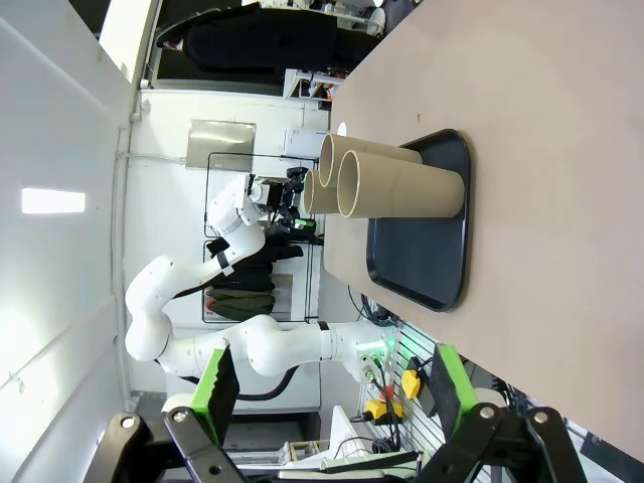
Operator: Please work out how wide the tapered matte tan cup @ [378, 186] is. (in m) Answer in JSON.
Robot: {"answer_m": 0.070}
